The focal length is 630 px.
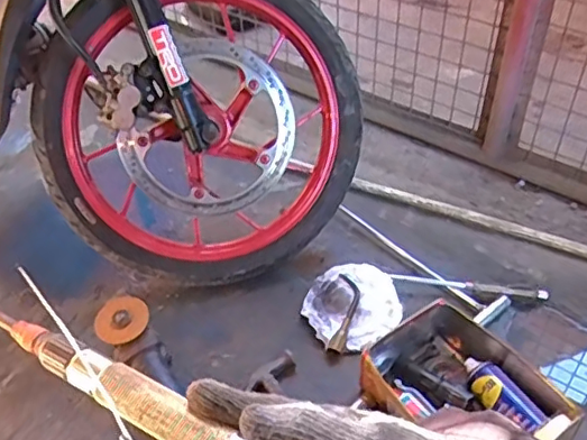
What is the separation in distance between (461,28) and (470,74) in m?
0.101

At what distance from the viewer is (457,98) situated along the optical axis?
4.516 feet

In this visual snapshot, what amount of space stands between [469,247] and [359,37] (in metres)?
0.571

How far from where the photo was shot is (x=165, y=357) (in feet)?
3.184

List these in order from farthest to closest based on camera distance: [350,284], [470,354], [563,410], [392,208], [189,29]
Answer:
1. [189,29]
2. [392,208]
3. [350,284]
4. [470,354]
5. [563,410]

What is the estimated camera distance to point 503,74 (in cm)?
126.6

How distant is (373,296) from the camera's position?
3.538 feet

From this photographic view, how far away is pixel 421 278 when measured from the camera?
1117 millimetres

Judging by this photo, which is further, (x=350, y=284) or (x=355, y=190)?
(x=355, y=190)

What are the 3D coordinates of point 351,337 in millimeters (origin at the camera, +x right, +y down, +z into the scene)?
(97, 195, 1039)

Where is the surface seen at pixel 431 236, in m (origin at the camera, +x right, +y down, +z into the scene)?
(0.268, 0.032, 1.217)

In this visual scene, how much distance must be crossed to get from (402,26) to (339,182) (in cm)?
45.2

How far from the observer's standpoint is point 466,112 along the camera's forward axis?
138.1cm

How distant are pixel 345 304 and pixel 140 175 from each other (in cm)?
40.8

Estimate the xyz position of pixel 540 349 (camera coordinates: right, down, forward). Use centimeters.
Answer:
(41.9, 22.0, 106.4)

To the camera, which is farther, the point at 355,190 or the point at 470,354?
the point at 355,190

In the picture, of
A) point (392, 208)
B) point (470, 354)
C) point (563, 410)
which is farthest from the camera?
point (392, 208)

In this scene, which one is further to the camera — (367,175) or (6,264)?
(367,175)

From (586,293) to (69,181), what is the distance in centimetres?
91.5

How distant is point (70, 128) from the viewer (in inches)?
40.89

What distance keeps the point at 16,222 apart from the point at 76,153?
0.398 metres

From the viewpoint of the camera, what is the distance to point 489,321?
3.589ft

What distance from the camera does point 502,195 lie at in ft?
4.338
